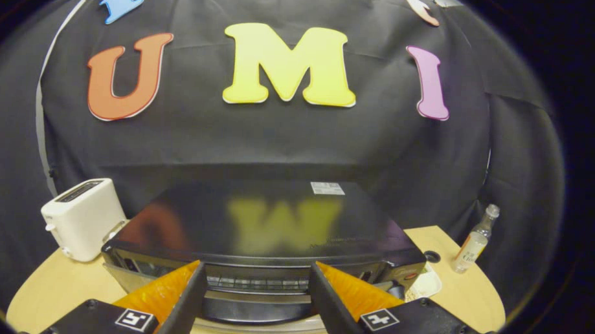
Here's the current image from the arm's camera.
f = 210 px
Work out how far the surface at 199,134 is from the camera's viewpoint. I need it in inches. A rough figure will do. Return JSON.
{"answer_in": 19}
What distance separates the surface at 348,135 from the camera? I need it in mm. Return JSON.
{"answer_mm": 549}
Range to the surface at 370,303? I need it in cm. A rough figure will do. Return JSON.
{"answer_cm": 8}
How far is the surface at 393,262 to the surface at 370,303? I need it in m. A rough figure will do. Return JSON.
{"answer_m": 0.09}
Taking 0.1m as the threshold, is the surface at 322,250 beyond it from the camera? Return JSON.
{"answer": true}
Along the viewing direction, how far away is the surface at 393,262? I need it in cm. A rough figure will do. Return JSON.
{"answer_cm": 15}
